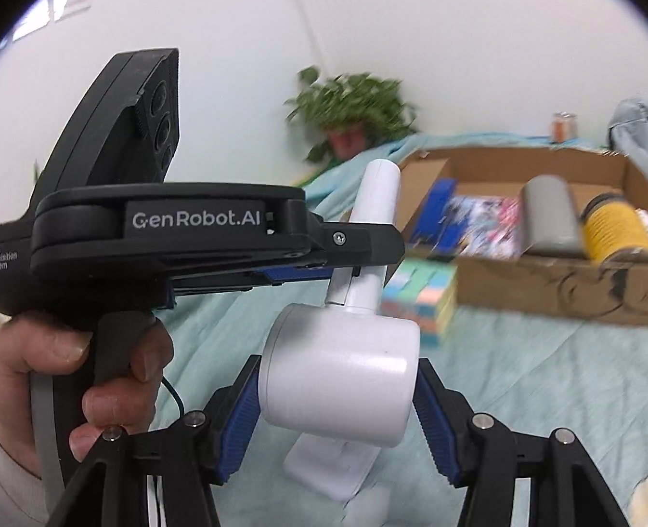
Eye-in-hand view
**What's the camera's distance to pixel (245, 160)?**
Close to 34.5 in.

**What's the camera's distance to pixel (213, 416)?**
Close to 2.9 in.

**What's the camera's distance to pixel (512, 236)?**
Close to 11.6 in.

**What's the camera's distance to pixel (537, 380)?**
Close to 7.2 in.

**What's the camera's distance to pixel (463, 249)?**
Close to 12.1 in.

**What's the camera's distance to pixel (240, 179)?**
Close to 34.5 in.

